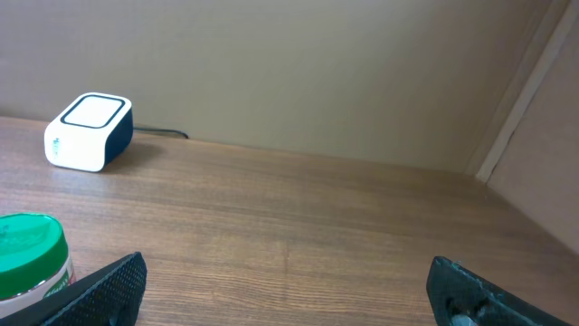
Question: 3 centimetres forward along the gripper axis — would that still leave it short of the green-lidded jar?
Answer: Yes

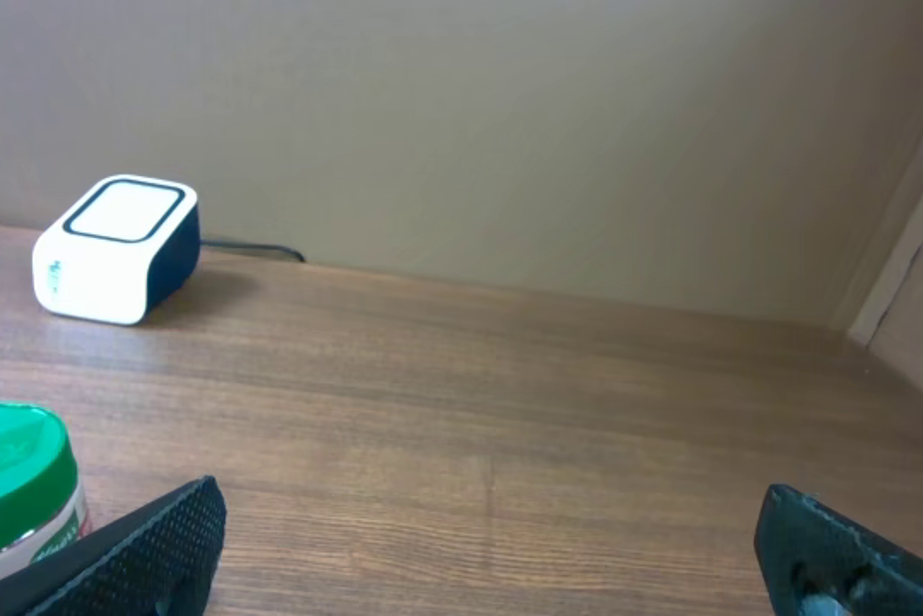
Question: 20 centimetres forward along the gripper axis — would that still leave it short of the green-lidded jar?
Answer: No

